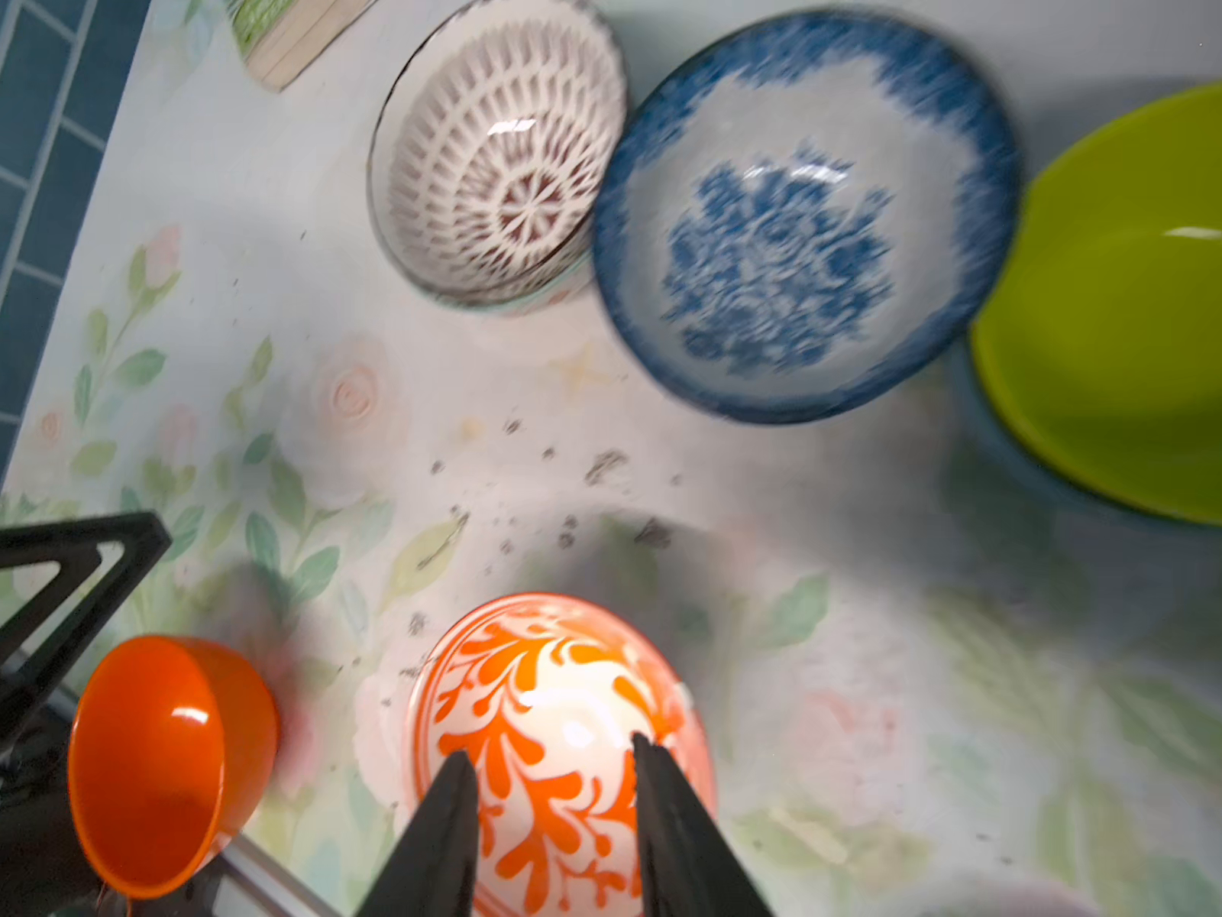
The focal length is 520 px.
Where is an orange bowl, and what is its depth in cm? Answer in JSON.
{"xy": [172, 750], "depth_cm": 29.6}
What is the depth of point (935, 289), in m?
0.158
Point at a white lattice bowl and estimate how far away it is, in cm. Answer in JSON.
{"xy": [502, 116], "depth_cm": 23.9}
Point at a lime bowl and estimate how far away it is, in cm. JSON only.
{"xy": [1119, 338], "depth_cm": 17.1}
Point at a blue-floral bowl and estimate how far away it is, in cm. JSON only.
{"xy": [808, 199], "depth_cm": 18.9}
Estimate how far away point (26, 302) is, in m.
0.440
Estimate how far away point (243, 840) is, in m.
0.293
